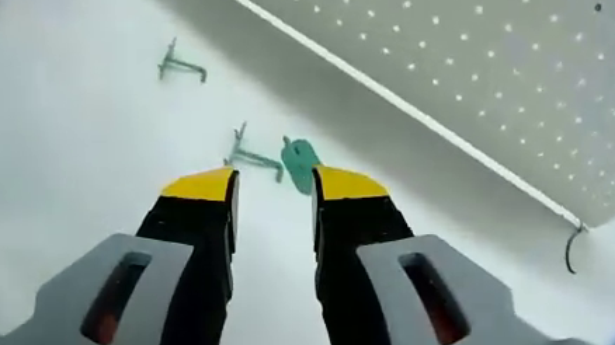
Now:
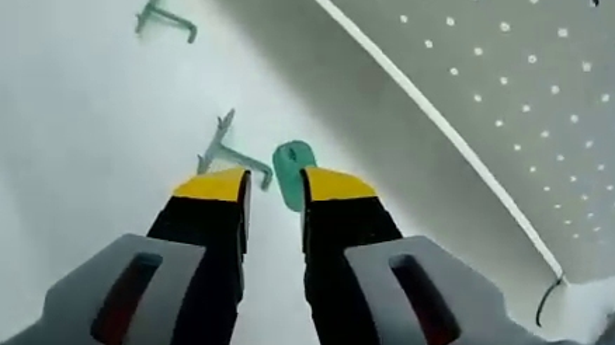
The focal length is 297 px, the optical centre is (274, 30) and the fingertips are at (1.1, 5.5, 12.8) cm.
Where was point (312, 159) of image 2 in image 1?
[313, 155]
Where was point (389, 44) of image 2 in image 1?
[379, 73]
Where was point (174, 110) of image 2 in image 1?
[198, 131]
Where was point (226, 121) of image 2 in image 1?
[241, 131]
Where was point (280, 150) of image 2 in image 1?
[287, 148]
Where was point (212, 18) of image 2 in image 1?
[220, 65]
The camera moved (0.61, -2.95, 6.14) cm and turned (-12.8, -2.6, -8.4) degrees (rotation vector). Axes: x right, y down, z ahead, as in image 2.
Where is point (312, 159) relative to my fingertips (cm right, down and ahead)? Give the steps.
Same point in image 1: (313, 155)
Lens distortion: small
With the camera's turn undone = (313, 155) rotated by (12.8, 2.6, 8.4) degrees = (311, 88)
Shift in y = 88 - 159 = -71 px
Pixels from centre = 88 - 30 = 58 px
Depth = (focal length × move down - pixels from centre × move ahead) / shift = (297 × (-2.95) - 58 × 6.14) / (-71) = (-876.15 - 356.12) / (-71) = -1232.27 / (-71) = 17.4 cm
Right of the camera ≈ 2.4 cm
Down from the camera ≈ 8.1 cm
From the fingertips = (right, down, depth) - fingertips = (2.4, 8.1, 17.4) - (1.1, 5.5, 12.8) = (1.3, 2.6, 4.6) cm
Is that point where the fingertips would close? no
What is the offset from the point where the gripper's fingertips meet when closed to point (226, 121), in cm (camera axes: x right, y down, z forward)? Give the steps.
Same point in image 1: (241, 131)
Lens distortion: small
With the camera's turn undone = (241, 131) rotated by (12.8, 2.6, 8.4) degrees = (247, 56)
Shift in y = 56 - 121 = -65 px
Pixels from centre = 56 - 30 = 26 px
Depth = (focal length × move down - pixels from centre × move ahead) / shift = (297 × (-2.95) - 26 × 6.14) / (-65) = (-876.15 - 159.64) / (-65) = -1035.79 / (-65) = 15.9 cm
Right of the camera ≈ -2.7 cm
Down from the camera ≈ 5.1 cm
From the fingertips = (right, down, depth) - fingertips = (-2.7, 5.1, 15.9) - (1.1, 5.5, 12.8) = (-3.8, -0.4, 3.1) cm
Is that point where the fingertips would close? no
